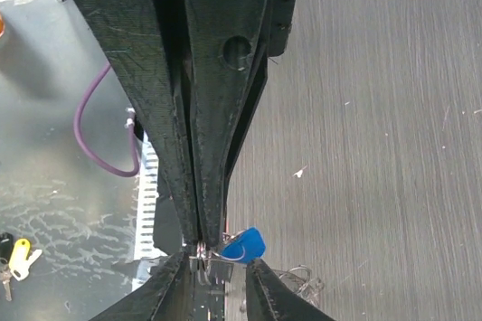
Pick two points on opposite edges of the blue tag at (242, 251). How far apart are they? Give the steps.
Actual size ~ 1.7 cm
Edges: (231, 260), (261, 237)
Size in the image = sqrt((261 - 231)**2 + (260 - 237)**2) = 38 px
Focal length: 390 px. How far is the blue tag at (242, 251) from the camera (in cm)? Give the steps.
Depth = focal length * actual size / size in the image = 390 * 1.7 / 38 = 17.4 cm
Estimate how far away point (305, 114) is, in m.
0.552
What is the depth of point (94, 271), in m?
0.549
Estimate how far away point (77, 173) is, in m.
0.592
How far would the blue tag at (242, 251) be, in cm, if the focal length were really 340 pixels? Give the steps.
Depth = focal length * actual size / size in the image = 340 * 1.7 / 38 = 15.2 cm
